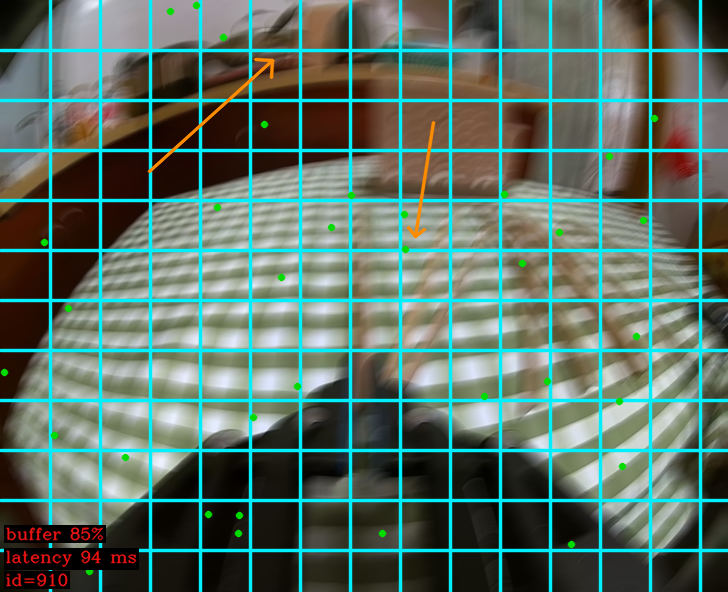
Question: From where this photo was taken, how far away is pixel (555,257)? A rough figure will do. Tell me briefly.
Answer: Somewhere near 23cm.

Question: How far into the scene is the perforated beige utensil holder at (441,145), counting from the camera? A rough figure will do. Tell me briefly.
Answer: About 27cm from the camera.

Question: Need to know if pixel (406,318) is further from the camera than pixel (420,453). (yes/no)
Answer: yes

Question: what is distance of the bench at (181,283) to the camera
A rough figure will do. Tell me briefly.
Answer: About 21cm.

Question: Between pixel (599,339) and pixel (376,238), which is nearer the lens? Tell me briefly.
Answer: Pixel (599,339) sits closer.

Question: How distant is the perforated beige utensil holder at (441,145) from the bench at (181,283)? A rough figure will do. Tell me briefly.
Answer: It's about 30cm.

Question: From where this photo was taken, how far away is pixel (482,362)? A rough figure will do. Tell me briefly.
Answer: Maybe 15cm.

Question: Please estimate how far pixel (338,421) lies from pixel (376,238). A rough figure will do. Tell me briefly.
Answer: Close to 20cm.

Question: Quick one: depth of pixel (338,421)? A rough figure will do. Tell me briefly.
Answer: About 7cm from the camera.

